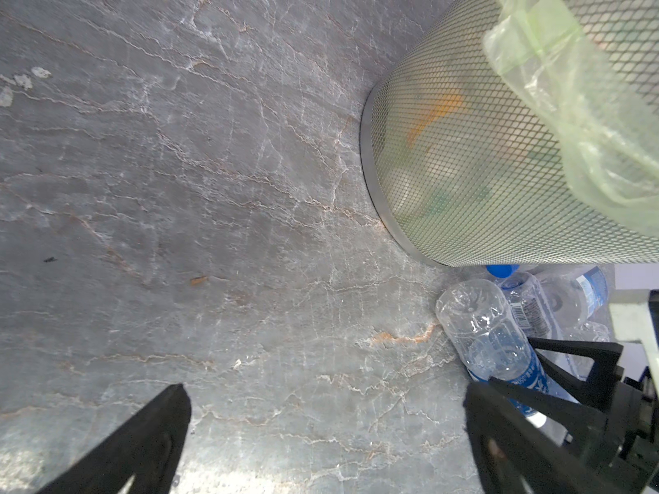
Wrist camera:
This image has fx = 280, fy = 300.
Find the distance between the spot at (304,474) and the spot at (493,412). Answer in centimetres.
17.4 cm
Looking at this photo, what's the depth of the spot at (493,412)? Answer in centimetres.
8.1 cm
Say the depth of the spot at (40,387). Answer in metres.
0.133 m
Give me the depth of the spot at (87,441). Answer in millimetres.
140 mm
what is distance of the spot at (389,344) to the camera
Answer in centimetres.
25.9 cm
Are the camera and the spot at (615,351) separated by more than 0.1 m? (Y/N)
Y
